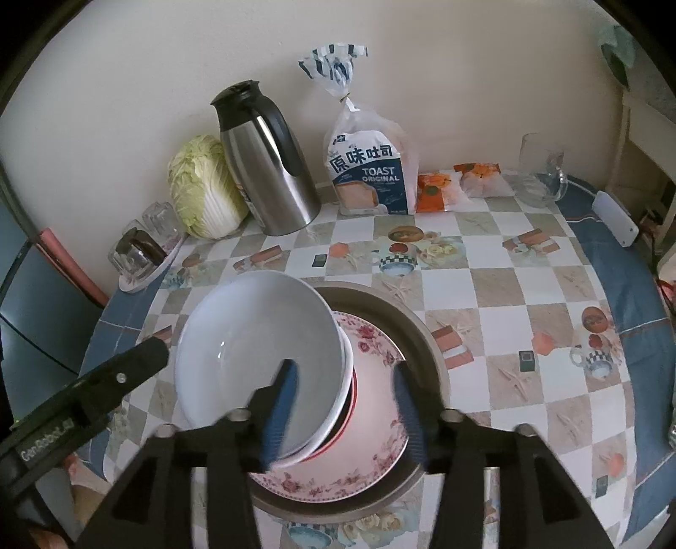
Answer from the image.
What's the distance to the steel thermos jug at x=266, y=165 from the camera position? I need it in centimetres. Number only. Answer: 35.5
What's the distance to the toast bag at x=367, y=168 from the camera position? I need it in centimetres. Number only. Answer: 34.0
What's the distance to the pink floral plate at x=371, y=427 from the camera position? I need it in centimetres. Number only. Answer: 21.2
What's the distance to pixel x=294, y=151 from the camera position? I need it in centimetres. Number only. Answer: 30.9
